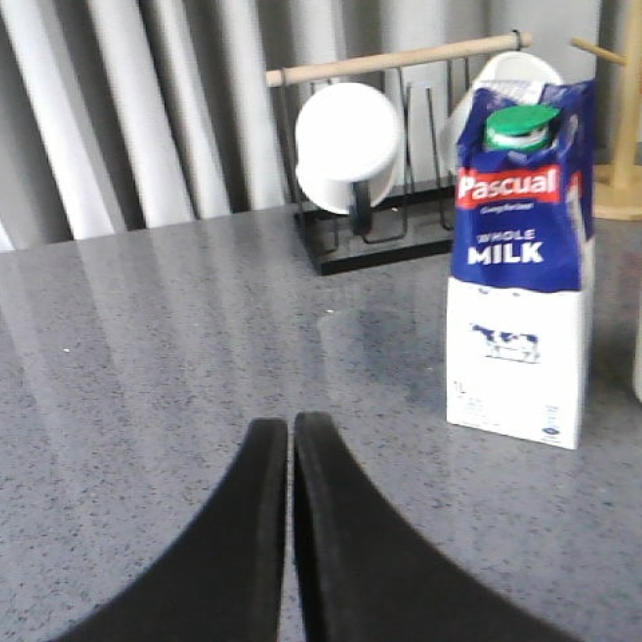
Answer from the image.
Q: If the two vertical halves of the frame changed places, would the green cap at (518, 127) be found to the right of the centre line?
A: no
Q: Of right or left, which half of the picture contains the green cap at (518, 127)?
A: right
